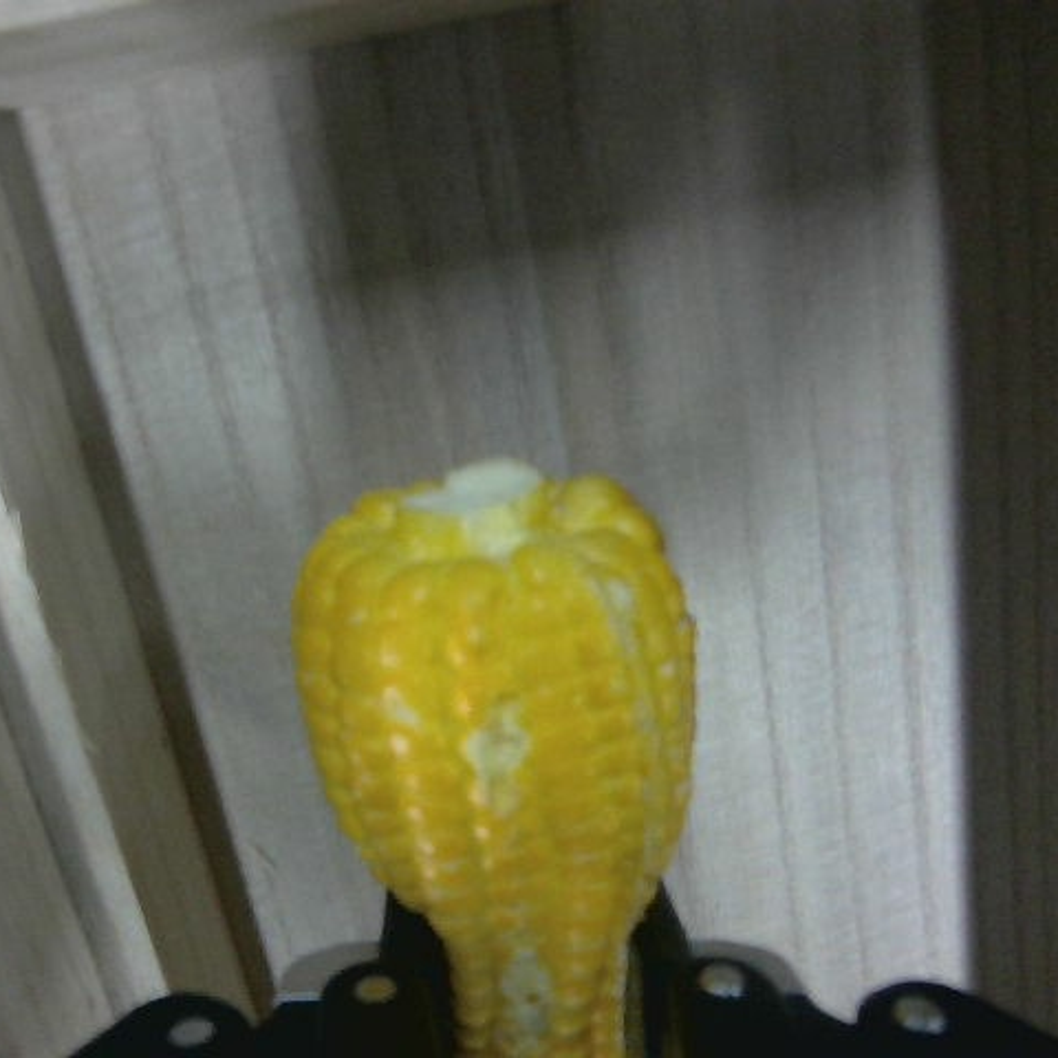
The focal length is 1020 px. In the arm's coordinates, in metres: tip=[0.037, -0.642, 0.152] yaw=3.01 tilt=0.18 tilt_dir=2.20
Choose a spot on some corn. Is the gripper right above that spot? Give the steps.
Corn: pixel (492, 627)
Going straight down, the gripper lands at: (517, 899)
Offset right in the image ~ -0.009 m
Offset up in the image ~ 0.056 m
Image right, in the arm's axes = (cos(yaw), sin(yaw)) = (cos(3.01), sin(3.01)) = (-0.991, 0.131)
Image up, in the arm's axes = (-sin(yaw), cos(yaw)) = (-0.131, -0.991)
Move = offset right * image right + offset up * image up = -0.009 * (-0.991, 0.131) + 0.056 * (-0.131, -0.991) = (0.002, -0.057) m
Target = tip + move = (0.037, -0.642) + (0.002, -0.057) = (0.039, -0.699) m
Distance to move = sqrt(0.002**2 + (-0.057)**2) = 0.057 m
Lined up (within 0.02 m)? 0.057 >= 0.02, so no
